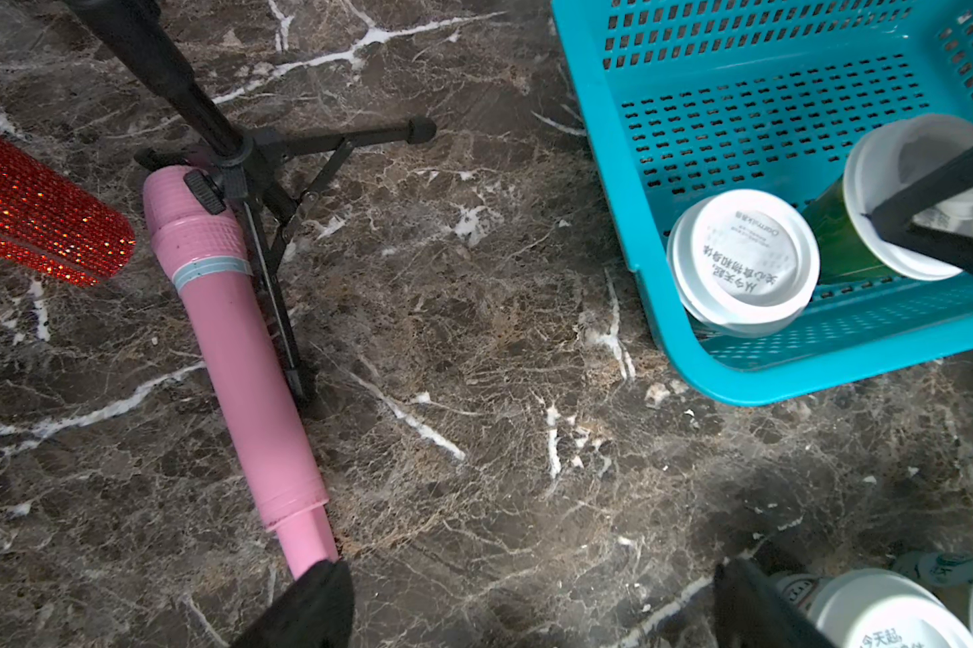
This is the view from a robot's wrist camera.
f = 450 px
Query: Before approaching the cup at (x=907, y=147), how far must I move horizontally and vertically to be lined up? In centimeters, please. Round it. Answer in JSON. Use signs: + is right and down.
Result: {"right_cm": 17, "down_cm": -6}
Query: teleop check: sideways distance from claw to the basket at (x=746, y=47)? In centimeters, please. Round it. Answer in JSON. Use signs: + is right.
Result: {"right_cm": 16}
Query: What is the remaining forward travel for the fingers to reach the cup at (x=907, y=147)? In centimeters, please. Round it. Answer in JSON.
Result: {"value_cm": 15}
Query: Report the distance the basket lies ahead of the fingertips along the gripper's heading. In centimeters, please. Round it. Answer in JSON.
Result: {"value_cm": 32}
Query: In camera terms, does the TCP go up or down to point at the basket? Answer in JSON.
Result: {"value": "up"}
